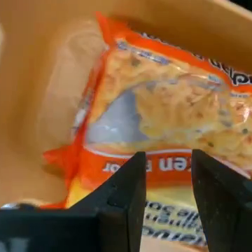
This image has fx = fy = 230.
Question: Would the gripper still be short of the orange packet at pixel [202, 133] after advancing 5 centimetres in the direction it points?
a. Yes
b. No
Answer: b.

Question: side-to-side offset of the orange packet at pixel [202, 133] from fingertips
a. 2.0 centimetres to the left
b. 2.0 centimetres to the right
Answer: b.

